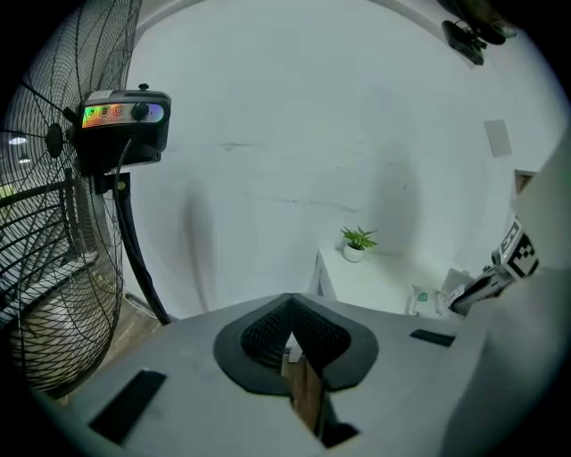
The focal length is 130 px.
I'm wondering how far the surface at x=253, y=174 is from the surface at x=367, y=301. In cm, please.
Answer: Just about 41.5 centimetres.
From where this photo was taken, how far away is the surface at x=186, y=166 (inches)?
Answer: Somewhere near 14.1 inches.
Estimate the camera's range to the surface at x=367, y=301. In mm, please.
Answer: 221 millimetres.
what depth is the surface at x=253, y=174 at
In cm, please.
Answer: Close to 36.5 centimetres.
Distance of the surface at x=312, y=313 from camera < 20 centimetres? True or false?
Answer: True
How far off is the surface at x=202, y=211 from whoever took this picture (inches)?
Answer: It's roughly 15.9 inches from the lens.
